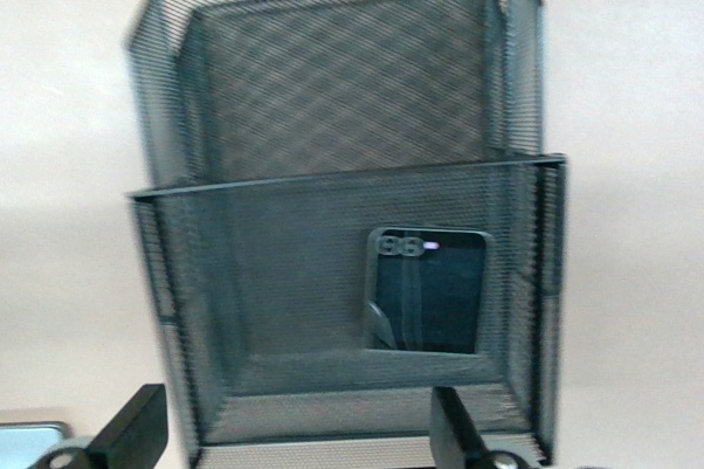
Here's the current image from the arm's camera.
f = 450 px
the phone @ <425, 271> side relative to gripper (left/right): right
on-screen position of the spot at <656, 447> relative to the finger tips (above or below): below
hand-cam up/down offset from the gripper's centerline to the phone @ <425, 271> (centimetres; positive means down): -2.1
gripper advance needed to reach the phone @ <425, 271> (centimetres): 12.6
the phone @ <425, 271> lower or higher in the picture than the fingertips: higher
